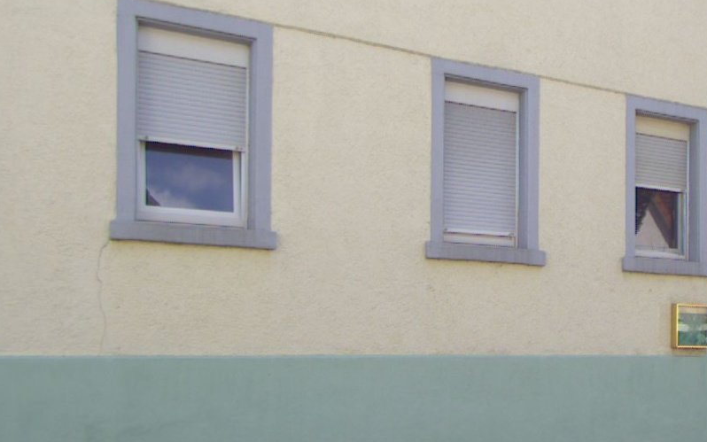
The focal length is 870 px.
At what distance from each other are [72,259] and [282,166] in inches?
70.4

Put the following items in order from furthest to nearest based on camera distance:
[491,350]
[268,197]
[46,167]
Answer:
[491,350], [268,197], [46,167]

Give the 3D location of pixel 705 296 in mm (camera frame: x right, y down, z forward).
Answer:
(3926, 781, 9294)

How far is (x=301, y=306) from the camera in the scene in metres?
7.51

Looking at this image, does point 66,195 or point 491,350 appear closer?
point 66,195

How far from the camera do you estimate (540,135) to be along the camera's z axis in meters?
8.63

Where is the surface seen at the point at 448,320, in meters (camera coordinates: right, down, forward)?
(0.89, 0.88, 8.04)

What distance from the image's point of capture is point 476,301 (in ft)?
26.8

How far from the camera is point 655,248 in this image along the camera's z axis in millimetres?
9325

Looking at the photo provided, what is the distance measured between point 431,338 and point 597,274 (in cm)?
205

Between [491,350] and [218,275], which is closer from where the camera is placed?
[218,275]

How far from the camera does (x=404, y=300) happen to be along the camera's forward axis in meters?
7.88

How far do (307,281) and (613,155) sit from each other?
11.8 ft

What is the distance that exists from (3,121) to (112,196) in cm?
86

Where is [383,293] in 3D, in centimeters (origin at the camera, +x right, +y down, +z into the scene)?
(27, 62, 782)

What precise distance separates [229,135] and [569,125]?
3414 mm

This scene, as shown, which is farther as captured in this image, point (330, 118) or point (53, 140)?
point (330, 118)

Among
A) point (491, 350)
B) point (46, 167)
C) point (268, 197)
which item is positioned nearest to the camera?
point (46, 167)

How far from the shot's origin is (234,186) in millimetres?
7607

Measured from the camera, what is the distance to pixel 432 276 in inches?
315

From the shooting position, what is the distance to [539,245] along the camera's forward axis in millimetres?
8484

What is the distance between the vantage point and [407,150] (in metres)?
8.07

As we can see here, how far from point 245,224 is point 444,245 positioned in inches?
71.8
